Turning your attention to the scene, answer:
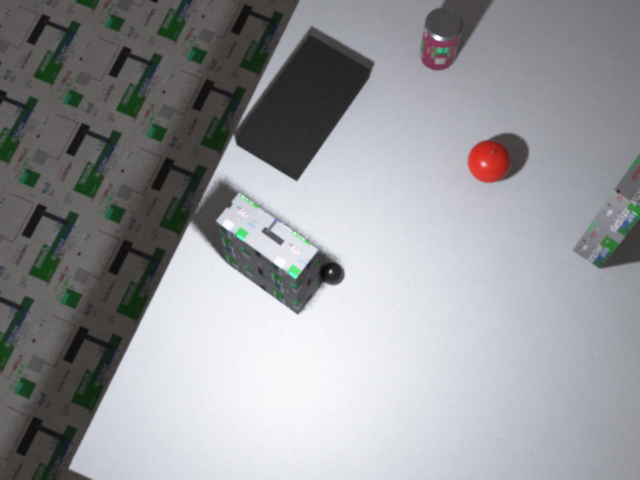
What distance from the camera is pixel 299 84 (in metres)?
2.080

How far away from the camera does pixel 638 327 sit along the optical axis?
197.6 cm

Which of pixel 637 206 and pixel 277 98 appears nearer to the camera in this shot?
pixel 637 206

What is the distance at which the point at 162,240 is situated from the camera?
289.7 centimetres

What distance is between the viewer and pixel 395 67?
2131 mm

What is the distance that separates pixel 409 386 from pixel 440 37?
60.4 centimetres

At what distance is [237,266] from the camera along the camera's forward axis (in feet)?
6.470

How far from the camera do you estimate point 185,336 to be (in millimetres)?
1968

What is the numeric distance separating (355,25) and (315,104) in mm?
196

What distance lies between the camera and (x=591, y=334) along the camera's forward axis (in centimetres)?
197.2

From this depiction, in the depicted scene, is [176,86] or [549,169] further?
[176,86]

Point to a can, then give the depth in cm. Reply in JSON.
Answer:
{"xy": [440, 38], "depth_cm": 201.5}

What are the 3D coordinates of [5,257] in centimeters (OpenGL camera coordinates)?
(-78.1, -4.3, -288.2)

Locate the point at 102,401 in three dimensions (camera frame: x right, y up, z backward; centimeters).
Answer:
(-36.2, -26.9, -193.3)

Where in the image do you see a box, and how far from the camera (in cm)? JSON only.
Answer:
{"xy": [302, 107], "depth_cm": 206.5}

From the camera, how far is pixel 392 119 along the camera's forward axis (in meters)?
2.097

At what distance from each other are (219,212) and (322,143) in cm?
22.2

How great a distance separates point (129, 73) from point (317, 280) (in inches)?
51.66

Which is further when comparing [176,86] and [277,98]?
[176,86]
